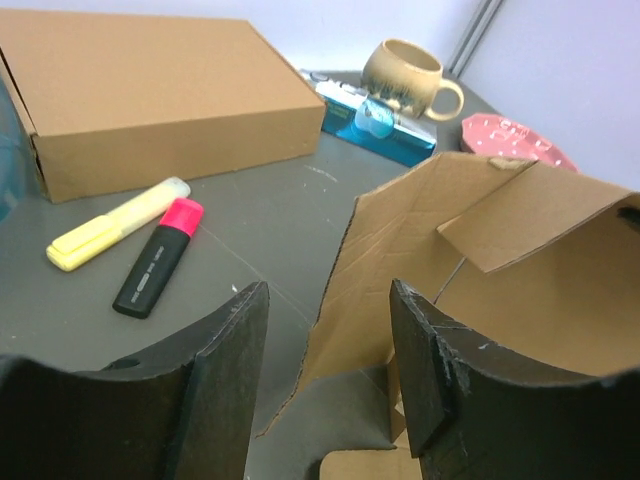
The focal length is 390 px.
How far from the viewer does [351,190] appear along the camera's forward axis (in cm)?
42.3

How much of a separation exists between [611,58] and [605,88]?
0.042m

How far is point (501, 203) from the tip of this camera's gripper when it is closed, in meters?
0.092

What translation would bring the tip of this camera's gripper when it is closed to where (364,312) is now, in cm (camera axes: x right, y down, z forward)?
(2.2, 2.2, 7.7)

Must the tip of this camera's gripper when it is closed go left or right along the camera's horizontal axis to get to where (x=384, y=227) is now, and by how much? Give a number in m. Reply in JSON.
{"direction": "right", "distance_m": 0.024}

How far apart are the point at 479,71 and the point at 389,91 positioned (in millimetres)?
393

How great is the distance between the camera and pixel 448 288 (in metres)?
0.246

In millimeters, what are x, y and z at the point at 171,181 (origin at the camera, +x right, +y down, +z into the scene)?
(-132, -51, 334)

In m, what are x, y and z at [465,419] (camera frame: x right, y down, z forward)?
(0.024, 0.031, 0.066)

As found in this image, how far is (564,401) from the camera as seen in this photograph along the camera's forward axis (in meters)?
0.043

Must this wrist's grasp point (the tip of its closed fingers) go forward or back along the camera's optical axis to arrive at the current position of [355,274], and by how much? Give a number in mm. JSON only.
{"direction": "forward", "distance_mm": 28}

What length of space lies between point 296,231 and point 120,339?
0.168m

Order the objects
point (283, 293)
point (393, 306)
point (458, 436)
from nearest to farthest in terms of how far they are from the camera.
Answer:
point (458, 436), point (393, 306), point (283, 293)

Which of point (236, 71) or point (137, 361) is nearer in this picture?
point (137, 361)

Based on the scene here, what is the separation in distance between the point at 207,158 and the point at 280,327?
171 mm

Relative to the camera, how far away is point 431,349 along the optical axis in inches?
3.46

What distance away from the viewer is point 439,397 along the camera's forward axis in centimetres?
8.2

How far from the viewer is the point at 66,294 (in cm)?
25.9

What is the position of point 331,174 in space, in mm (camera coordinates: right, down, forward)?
(7, -73, 431)

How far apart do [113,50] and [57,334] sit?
0.838ft

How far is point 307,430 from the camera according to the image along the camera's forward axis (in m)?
0.250

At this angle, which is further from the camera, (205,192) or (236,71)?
(236,71)

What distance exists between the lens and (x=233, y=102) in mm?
354

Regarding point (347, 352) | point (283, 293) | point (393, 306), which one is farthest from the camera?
point (283, 293)

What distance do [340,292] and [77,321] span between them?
18.4 centimetres

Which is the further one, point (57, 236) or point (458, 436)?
point (57, 236)

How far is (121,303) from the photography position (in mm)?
256
